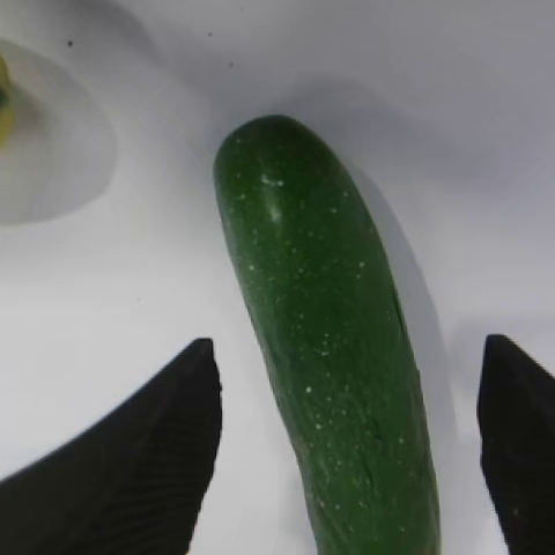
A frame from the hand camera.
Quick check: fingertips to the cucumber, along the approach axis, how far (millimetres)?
23
